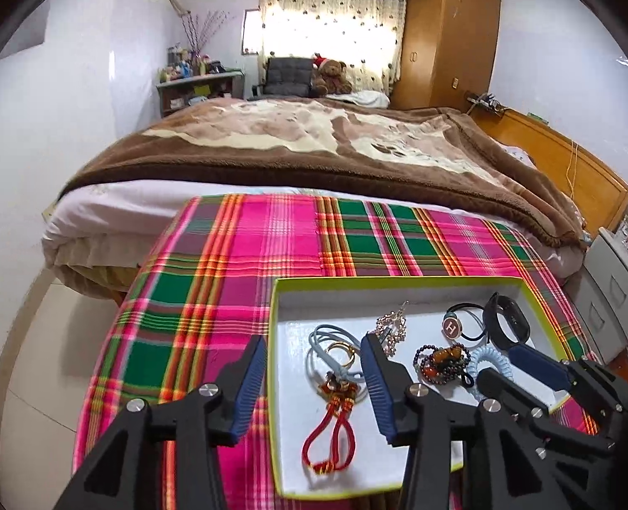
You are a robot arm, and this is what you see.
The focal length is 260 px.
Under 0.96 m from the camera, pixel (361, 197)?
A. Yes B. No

A.

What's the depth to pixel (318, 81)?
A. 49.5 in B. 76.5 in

B.

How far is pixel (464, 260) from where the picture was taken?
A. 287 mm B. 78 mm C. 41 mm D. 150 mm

A.

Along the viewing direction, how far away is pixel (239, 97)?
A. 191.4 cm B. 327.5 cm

A.

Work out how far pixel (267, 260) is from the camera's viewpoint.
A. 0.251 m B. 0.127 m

A.

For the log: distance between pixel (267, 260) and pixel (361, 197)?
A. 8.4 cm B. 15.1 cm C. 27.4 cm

C.

